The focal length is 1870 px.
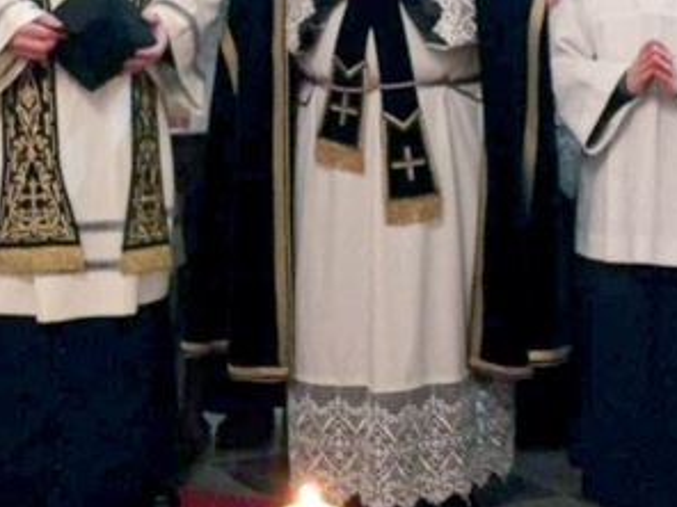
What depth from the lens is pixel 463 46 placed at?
12.8ft

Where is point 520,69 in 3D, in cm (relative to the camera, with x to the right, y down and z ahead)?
(38, -38, 388)

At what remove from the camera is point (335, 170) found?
3.94m

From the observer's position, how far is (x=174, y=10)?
4004mm

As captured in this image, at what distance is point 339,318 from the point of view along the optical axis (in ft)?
12.9

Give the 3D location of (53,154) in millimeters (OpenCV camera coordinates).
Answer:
(-597, -210, 3944)

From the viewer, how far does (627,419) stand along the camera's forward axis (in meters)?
3.80

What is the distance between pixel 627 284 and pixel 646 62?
461mm

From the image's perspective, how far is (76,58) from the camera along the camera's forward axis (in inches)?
152

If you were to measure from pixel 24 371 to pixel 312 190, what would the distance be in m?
0.72

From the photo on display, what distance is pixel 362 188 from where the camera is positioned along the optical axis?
3.92 metres

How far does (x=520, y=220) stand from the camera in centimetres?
392

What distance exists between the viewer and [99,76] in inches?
152

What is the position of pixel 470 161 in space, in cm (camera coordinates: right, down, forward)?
(28, -20, 396)

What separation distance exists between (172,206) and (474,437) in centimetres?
84

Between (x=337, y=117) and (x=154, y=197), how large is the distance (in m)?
0.45

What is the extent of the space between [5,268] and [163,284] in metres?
0.36

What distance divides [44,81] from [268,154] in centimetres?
50
